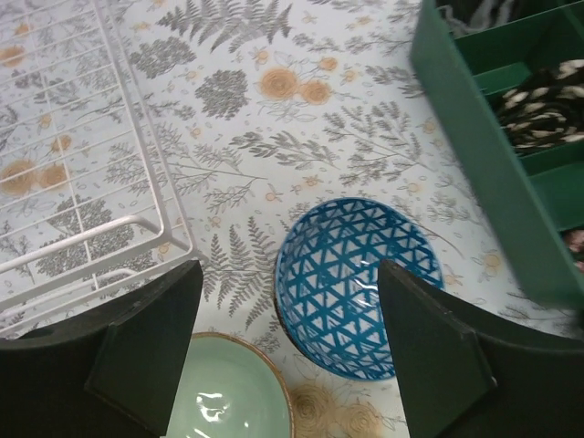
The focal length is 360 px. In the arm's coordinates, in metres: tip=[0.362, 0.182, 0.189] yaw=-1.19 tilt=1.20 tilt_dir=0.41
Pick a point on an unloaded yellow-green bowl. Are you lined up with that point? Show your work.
Unloaded yellow-green bowl: at (232, 396)
Spot straight below the gripper: (301, 301)
Offset right in the picture ≈ -0.054 m
Offset up in the picture ≈ -0.067 m
Picture right, in the arm's axes = (cos(yaw), sin(yaw)) = (cos(-1.19), sin(-1.19)) = (0.372, -0.928)
Picture up, in the arm's axes = (-sin(yaw), cos(yaw)) = (0.928, 0.372)
Move = offset right · picture right + offset up · picture up = -0.054 · (0.372, -0.928) + (-0.067) · (0.928, 0.372) = (-0.082, 0.025) m
Goal = tip + move = (0.362, 0.182) + (-0.082, 0.025) = (0.280, 0.207) m
Distance to move = √((-0.082)² + 0.025²) = 0.086 m
Lined up (within 0.02 m)? 0.086 ≥ 0.02, so no
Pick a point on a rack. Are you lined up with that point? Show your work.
Rack: at (71, 96)
Spot straight below the gripper: (301, 301)
Offset right in the picture ≈ -0.256 m
Offset up in the picture ≈ 0.227 m
Picture right, in the arm's axes = (cos(yaw), sin(yaw)) = (cos(-1.19), sin(-1.19)) = (0.372, -0.928)
Picture up, in the arm's axes = (-sin(yaw), cos(yaw)) = (0.928, 0.372)
Move = offset right · picture right + offset up · picture up = -0.256 · (0.372, -0.928) + 0.227 · (0.928, 0.372) = (0.115, 0.322) m
Goal = tip + move = (0.362, 0.182) + (0.115, 0.322) = (0.477, 0.504) m
Distance to move = √(0.115² + 0.322²) = 0.342 m
Lined up (within 0.02 m)? 0.342 ≥ 0.02, so no
